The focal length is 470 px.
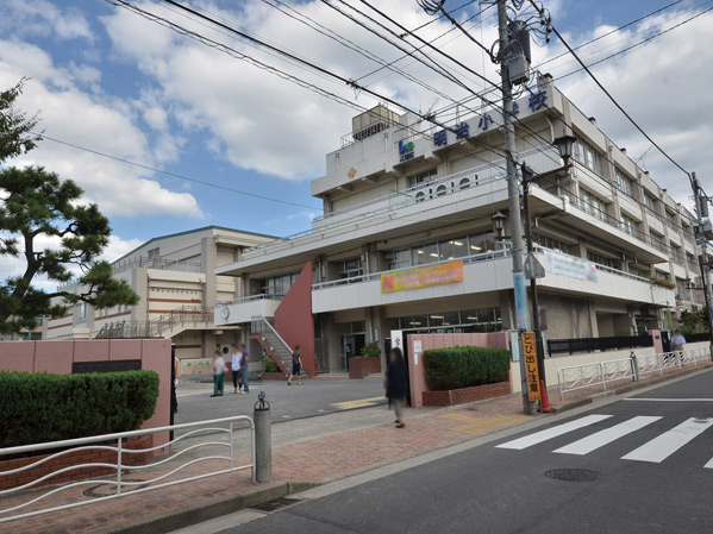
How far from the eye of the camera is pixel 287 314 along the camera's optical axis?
29.1 meters

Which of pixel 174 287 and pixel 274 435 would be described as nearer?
pixel 274 435

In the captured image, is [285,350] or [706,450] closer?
[706,450]

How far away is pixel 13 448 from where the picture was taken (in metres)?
4.36

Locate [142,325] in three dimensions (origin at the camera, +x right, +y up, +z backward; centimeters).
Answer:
(-1813, -494, -4021)

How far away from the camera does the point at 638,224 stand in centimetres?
3938

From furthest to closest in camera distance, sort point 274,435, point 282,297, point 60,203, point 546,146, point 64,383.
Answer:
point 282,297 > point 546,146 > point 60,203 > point 274,435 > point 64,383

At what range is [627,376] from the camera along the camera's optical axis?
712 inches

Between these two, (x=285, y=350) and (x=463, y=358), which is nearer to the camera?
(x=463, y=358)

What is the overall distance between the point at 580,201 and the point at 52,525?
28.4 metres

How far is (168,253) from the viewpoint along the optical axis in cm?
5187

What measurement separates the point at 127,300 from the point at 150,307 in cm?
2782

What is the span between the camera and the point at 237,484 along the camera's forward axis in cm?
617

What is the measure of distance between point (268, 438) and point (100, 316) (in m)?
48.8

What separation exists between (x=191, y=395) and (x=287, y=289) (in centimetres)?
1614

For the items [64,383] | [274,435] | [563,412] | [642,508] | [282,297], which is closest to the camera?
[642,508]

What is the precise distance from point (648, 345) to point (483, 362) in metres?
15.8

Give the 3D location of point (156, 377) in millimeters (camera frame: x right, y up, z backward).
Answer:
(-3170, -1755, -7535)

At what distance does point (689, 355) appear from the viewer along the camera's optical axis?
1009 inches

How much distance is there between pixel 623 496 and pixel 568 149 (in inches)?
338

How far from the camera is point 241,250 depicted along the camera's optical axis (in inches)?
1889

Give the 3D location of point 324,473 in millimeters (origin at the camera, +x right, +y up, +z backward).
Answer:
(-465, -2998, -6876)

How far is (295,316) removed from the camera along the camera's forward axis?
28.5 m
